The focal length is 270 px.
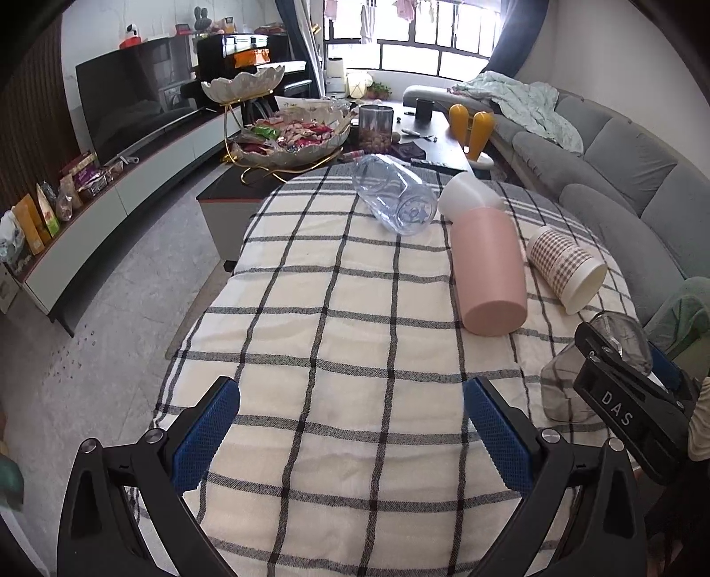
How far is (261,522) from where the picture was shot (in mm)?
129

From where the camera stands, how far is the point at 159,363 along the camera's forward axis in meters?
0.715

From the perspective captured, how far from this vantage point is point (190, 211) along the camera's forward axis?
1.288 meters

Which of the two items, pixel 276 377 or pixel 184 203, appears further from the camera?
pixel 184 203

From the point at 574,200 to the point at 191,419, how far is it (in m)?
1.215

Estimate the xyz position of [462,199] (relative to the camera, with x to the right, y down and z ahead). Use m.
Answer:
(0.129, -0.119, 0.284)

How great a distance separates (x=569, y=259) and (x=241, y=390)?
0.336 metres

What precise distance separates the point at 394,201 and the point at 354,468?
260mm

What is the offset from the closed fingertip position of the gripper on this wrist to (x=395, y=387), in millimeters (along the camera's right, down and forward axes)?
(33, 30, 67)

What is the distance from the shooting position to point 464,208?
0.932ft

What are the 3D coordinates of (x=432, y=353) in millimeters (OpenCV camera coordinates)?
(67, 43, 216)

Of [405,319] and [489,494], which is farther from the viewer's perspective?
[405,319]

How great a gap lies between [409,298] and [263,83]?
20.94 inches

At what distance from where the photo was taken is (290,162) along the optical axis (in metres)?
0.510

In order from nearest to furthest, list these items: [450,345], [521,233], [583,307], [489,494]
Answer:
1. [489,494]
2. [450,345]
3. [583,307]
4. [521,233]

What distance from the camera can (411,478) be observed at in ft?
0.501

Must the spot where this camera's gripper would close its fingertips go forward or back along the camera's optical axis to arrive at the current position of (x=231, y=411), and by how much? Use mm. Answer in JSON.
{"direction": "back", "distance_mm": 35}

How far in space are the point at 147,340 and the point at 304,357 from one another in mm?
890

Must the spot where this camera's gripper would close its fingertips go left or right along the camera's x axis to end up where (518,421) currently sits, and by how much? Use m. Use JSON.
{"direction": "right", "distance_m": 0.056}

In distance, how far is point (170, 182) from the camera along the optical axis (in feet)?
4.129

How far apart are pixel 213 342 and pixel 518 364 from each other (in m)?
0.272

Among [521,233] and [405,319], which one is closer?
[405,319]

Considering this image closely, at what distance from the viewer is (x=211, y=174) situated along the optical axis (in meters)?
1.599

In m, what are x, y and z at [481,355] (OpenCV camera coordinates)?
(0.112, 0.046, 0.213)

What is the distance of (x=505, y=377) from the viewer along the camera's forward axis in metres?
0.198

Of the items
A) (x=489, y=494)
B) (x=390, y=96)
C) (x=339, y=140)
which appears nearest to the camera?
(x=489, y=494)

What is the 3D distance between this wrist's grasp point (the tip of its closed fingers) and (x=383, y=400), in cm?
7.5
